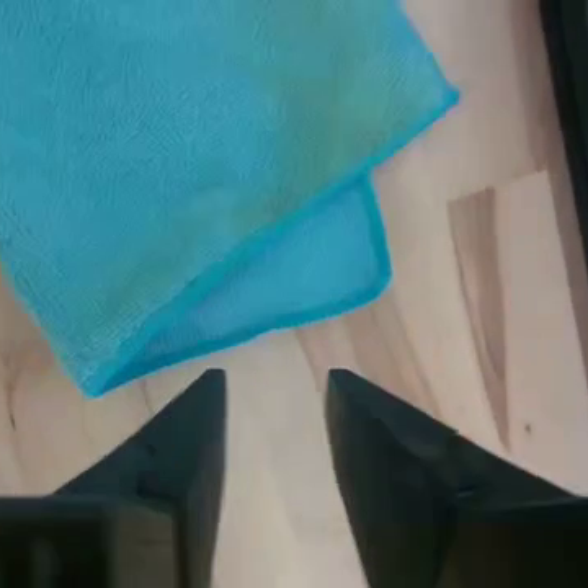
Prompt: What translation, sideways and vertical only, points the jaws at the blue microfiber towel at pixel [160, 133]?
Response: You'd go 1.2 inches left and 1.8 inches up.

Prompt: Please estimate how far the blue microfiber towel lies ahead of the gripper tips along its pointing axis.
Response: I'd say 3.2 inches.

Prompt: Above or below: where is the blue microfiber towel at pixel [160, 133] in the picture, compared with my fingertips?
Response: The blue microfiber towel at pixel [160, 133] appears above the fingertips in the picture.

